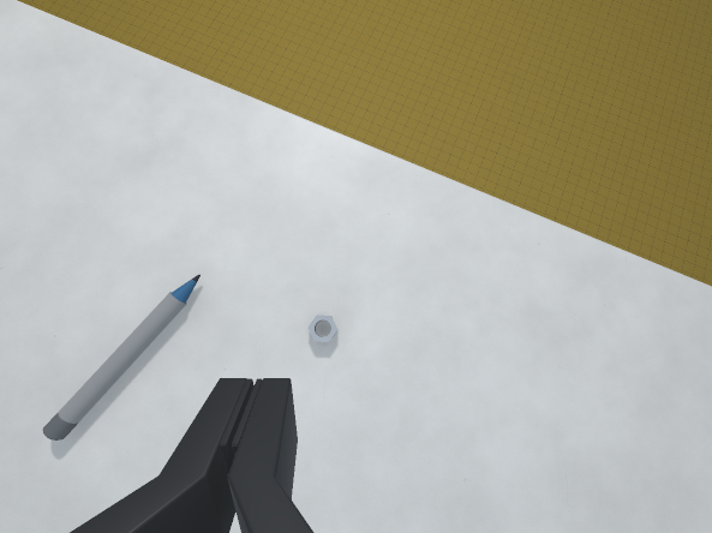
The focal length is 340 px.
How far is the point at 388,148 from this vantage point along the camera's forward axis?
1.01 m

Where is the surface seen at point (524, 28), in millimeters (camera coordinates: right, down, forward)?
(565, -805, 1119)

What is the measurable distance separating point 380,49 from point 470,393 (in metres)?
1.15

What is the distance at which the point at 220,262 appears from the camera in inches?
10.59

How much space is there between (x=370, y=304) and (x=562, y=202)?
0.97 meters

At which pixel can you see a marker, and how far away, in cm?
[118,363], 23.8 cm

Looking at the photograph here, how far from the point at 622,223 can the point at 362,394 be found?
3.598ft

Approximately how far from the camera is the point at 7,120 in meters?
0.28

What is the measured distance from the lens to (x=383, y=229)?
28.0 centimetres

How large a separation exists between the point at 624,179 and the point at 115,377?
1.30 meters

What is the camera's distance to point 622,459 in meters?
0.25

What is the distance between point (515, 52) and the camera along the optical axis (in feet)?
3.60

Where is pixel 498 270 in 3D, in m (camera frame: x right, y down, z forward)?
(0.116, 0.003, 0.277)

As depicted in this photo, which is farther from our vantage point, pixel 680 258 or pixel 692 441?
pixel 680 258

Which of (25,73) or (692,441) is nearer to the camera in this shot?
(692,441)

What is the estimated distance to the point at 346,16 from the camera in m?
1.10

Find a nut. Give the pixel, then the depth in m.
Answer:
(313, 328), 0.252 m

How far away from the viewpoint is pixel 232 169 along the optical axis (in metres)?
0.28

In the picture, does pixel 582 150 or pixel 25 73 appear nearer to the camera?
pixel 25 73
